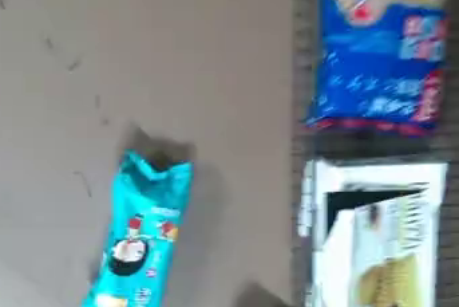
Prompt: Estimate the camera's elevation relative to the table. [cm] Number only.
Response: 39.0

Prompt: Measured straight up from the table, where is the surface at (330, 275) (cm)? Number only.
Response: 5.9

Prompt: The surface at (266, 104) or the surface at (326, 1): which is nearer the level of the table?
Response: surface at (266, 104)

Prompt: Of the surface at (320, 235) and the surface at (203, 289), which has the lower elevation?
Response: surface at (203, 289)

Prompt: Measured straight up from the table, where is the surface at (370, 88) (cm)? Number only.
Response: 5.2

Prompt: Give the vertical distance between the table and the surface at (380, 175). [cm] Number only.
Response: 5.2

